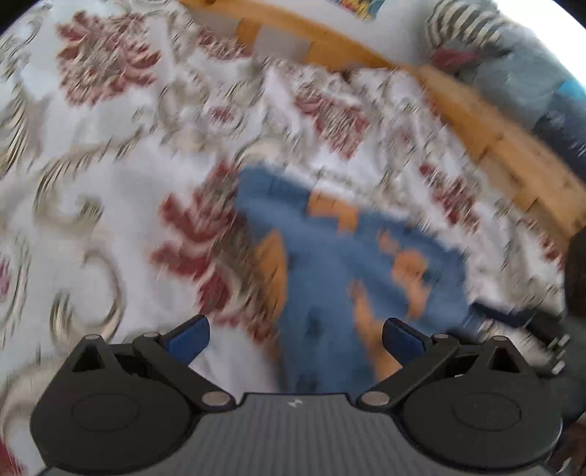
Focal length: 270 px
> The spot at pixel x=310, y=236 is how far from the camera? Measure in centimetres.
16.6
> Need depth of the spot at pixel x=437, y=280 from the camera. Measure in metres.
0.214
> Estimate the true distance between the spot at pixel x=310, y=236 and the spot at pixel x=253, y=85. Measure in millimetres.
298
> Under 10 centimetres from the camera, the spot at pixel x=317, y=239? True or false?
False.
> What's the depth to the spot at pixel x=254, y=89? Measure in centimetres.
33.1
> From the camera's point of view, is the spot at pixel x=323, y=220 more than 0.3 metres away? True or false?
False.
